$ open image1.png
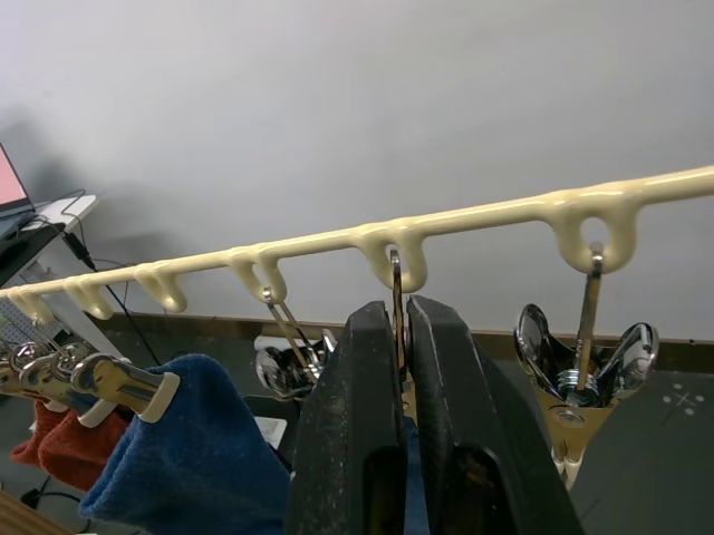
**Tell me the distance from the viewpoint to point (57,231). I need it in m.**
0.94 m

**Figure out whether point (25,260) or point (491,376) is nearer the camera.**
Point (491,376)

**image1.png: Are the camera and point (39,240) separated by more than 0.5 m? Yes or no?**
Yes

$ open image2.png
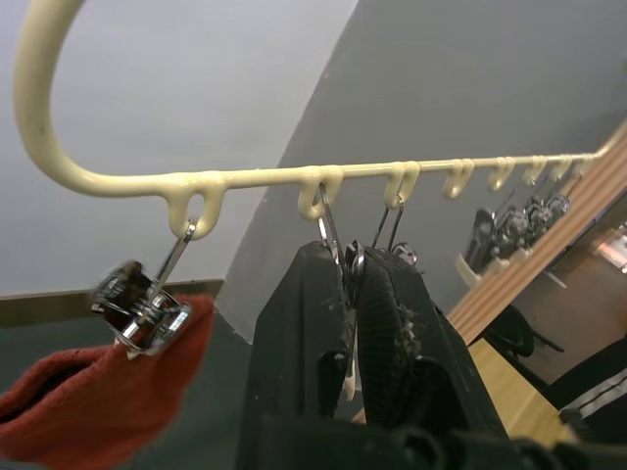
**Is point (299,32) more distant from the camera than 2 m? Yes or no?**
No

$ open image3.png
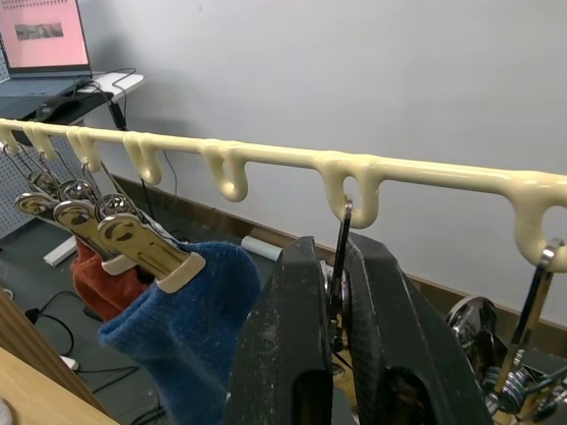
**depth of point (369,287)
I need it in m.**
0.07 m

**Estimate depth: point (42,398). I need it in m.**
0.35 m

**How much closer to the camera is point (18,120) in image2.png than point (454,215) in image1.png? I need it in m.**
0.03 m

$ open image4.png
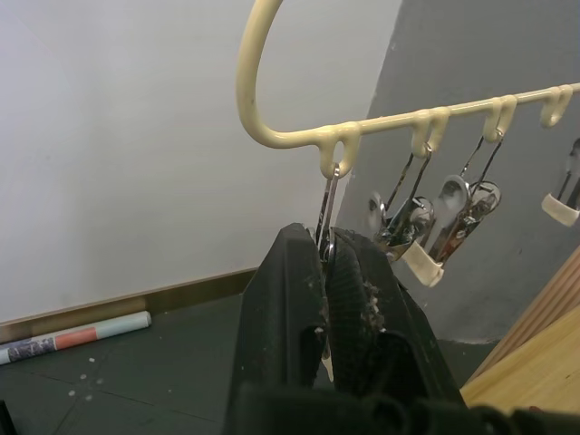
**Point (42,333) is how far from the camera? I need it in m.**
0.88 m

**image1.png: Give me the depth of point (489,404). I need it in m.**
0.07 m

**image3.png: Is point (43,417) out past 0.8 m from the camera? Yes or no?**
No

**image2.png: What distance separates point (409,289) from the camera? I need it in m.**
0.08 m

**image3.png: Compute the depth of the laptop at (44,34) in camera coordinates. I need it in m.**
1.10 m

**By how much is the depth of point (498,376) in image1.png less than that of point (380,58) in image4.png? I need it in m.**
0.82 m

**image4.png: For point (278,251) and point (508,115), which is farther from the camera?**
Point (508,115)

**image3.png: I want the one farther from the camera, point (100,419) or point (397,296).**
Point (100,419)

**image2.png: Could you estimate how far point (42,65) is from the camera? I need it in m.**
0.08 m

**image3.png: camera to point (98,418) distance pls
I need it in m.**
0.32 m

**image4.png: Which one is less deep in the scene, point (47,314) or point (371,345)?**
Point (371,345)

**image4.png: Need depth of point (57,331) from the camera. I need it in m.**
0.90 m

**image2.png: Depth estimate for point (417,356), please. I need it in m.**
0.06 m

